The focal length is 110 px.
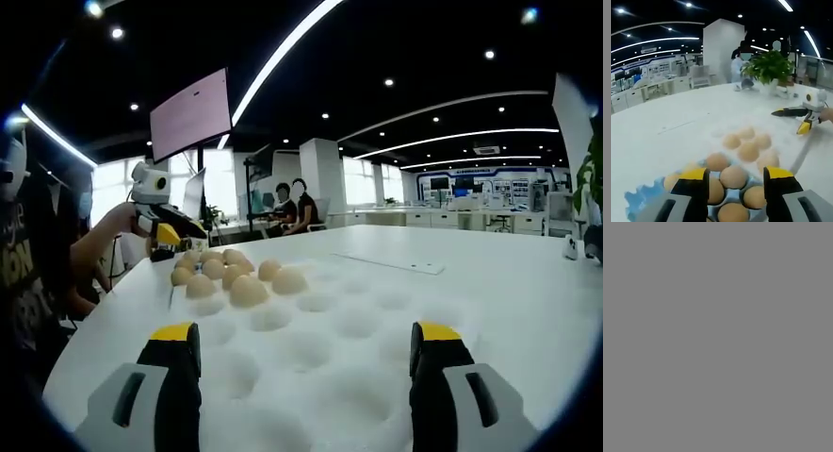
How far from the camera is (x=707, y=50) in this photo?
3.345m

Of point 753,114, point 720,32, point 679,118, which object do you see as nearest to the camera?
point 753,114

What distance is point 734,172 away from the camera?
6.24 inches

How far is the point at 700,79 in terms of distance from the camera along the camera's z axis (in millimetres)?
2758

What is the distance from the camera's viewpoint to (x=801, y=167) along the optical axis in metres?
0.184

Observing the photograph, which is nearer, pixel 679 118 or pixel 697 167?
pixel 697 167

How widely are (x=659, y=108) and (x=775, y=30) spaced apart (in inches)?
179.12

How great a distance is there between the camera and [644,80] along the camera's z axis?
6.989ft

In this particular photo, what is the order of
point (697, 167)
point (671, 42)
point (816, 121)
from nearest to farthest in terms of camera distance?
point (697, 167) → point (816, 121) → point (671, 42)

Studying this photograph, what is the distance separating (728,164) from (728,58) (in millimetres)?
3367

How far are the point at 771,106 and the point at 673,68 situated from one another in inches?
229.03

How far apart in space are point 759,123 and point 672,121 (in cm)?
34.5

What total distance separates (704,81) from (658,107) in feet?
7.540

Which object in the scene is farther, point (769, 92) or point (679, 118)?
point (769, 92)

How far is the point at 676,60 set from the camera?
5.141 meters

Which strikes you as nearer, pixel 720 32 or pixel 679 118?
pixel 679 118

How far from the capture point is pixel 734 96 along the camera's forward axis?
0.763 meters

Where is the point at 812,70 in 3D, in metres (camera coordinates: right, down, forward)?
(4.530, -2.210, 4.073)

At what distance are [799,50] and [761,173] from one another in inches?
241.75

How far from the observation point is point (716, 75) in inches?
120.97

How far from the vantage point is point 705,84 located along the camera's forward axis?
2.841m

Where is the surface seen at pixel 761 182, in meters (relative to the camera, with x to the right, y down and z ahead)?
(0.062, 0.116, 0.149)

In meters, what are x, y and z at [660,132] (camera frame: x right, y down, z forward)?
(-0.234, 0.075, 0.375)
